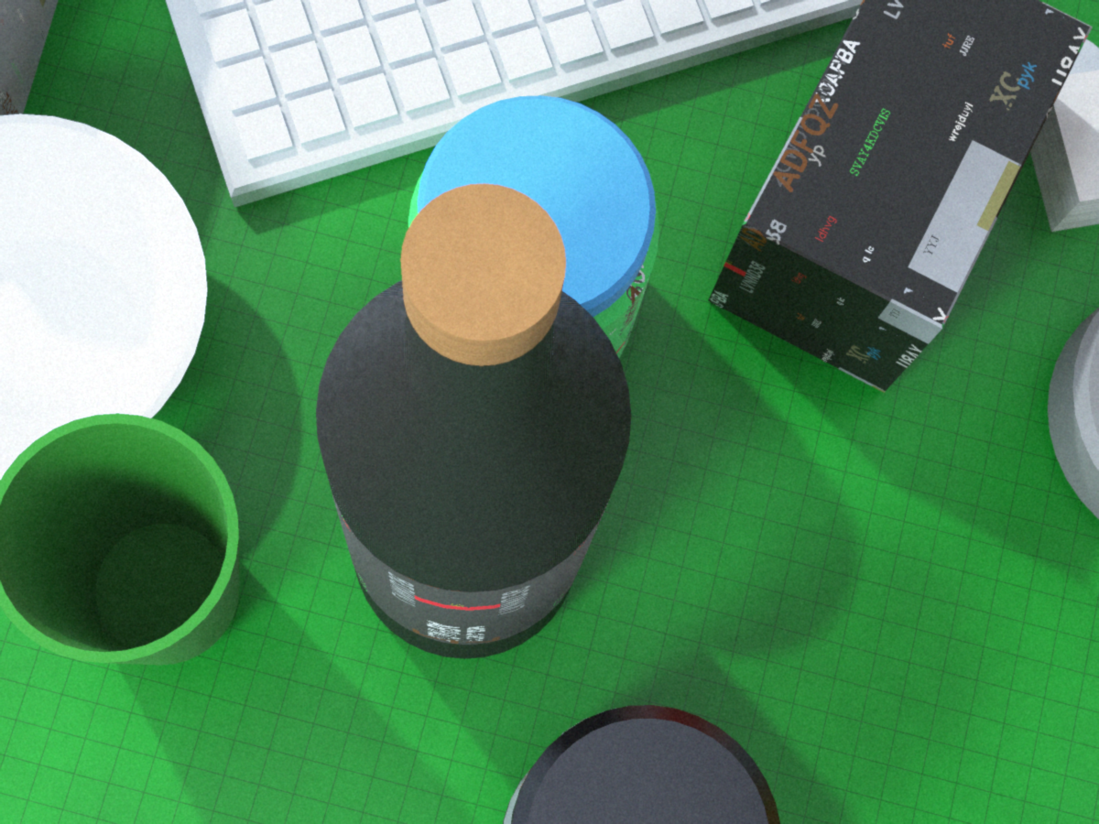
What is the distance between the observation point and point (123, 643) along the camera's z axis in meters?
0.613

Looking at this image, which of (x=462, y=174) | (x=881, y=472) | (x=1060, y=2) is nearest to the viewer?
(x=462, y=174)

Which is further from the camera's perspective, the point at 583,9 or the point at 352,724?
the point at 583,9

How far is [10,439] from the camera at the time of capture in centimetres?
62.0

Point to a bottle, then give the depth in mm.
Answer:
(473, 428), 398 mm

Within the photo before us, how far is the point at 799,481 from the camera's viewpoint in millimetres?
643

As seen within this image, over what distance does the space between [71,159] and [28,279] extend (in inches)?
1.79

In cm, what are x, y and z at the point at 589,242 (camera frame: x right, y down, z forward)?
(1.2, -5.0, 55.2)

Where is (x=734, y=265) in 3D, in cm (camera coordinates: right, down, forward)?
(6.1, -4.8, 61.4)

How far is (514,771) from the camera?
2.015 ft

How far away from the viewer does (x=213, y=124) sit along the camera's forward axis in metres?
0.648

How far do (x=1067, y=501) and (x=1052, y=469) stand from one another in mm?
12

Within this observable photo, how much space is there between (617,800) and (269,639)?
0.162 m

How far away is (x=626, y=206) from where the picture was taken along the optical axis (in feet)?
1.821

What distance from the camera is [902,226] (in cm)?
58.2

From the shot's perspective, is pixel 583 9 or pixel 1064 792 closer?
pixel 1064 792

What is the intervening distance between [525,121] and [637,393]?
0.409 feet

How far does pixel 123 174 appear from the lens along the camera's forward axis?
0.623 metres
